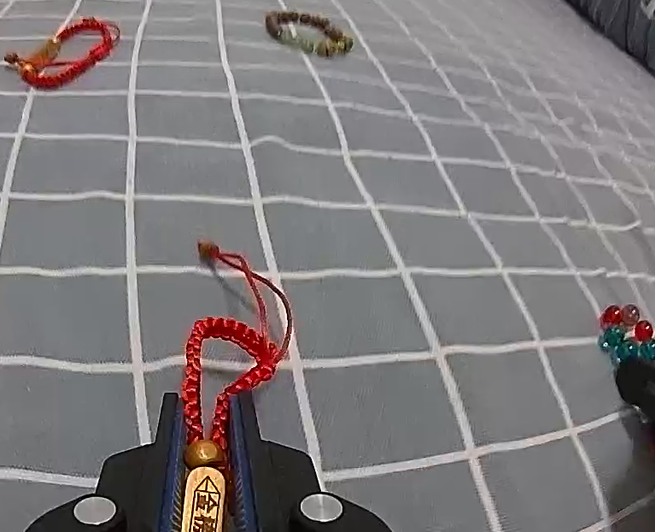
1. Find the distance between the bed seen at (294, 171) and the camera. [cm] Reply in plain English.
Measured from the camera, the bed seen at (294, 171) is 22.2 cm away.
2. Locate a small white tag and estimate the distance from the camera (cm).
This photo doesn't show any small white tag.
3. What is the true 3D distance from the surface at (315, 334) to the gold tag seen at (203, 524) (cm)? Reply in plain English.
The distance from the surface at (315, 334) to the gold tag seen at (203, 524) is 8.6 cm.
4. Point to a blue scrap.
I'd need a view that shows the blue scrap, and this one doesn't.
